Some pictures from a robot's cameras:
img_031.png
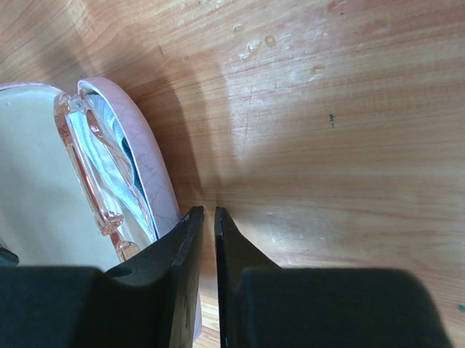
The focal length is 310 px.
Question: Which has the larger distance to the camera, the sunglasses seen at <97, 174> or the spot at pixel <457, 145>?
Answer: sunglasses seen at <97, 174>

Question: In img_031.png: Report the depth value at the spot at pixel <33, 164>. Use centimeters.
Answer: 15.7

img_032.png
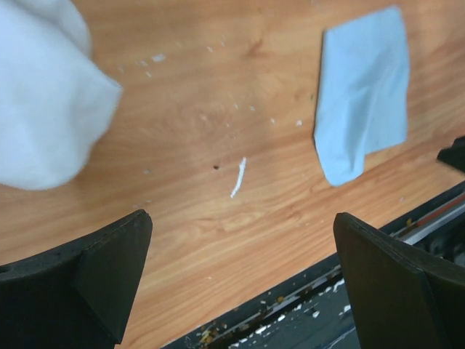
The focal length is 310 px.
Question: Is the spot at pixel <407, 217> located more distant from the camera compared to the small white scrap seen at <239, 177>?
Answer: yes

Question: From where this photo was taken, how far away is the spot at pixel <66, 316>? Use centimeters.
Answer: 8.0

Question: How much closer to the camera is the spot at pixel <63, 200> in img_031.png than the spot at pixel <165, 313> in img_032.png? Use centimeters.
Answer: 7.8

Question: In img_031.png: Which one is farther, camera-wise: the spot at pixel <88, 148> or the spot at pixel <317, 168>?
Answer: spot at pixel <88, 148>

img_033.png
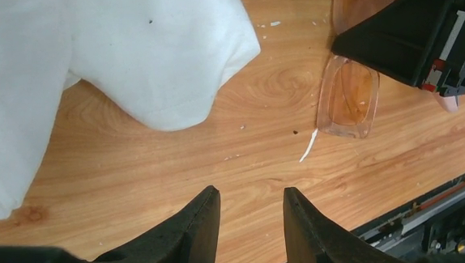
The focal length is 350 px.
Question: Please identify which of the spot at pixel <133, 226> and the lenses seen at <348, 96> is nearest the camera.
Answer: spot at pixel <133, 226>

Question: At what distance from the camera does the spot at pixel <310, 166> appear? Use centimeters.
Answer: 30.8

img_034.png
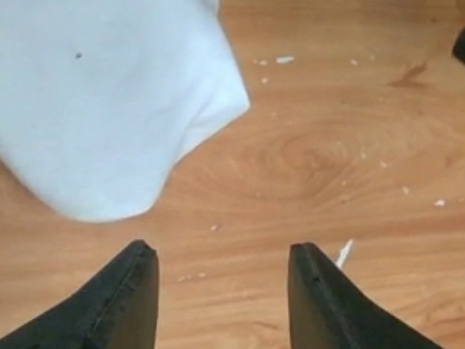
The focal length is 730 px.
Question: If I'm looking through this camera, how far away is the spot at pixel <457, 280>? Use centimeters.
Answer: 40.2

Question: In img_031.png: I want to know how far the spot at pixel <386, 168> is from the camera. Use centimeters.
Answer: 9.8

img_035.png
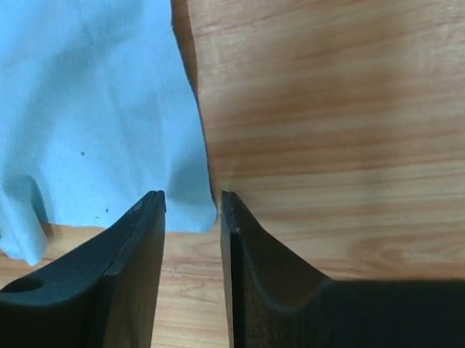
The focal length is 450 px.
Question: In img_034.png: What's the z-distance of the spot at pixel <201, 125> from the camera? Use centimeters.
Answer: 27.1

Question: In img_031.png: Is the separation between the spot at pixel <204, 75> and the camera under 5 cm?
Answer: no

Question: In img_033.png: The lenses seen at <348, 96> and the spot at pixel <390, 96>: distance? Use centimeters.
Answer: 6.4

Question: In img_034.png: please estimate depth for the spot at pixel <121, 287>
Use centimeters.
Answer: 11.2

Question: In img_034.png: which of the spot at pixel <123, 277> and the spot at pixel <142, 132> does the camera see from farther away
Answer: spot at pixel <142, 132>

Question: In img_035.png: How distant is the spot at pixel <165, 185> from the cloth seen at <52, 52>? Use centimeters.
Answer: 5.7

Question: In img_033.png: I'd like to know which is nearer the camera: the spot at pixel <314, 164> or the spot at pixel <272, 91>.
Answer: spot at pixel <272, 91>

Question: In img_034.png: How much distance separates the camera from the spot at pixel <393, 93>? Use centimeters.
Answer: 35.2

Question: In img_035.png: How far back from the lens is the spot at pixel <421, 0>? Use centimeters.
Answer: 10.7

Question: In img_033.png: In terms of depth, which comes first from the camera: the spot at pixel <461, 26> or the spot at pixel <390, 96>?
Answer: spot at pixel <461, 26>

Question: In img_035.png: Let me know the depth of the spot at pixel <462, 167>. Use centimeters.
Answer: 12.5

